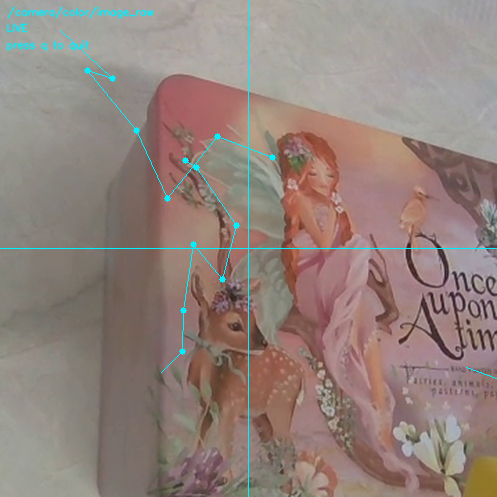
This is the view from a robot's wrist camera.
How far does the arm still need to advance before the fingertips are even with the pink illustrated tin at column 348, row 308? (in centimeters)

I'd say 12.8cm.

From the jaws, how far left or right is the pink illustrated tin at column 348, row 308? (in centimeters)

6.6cm right.

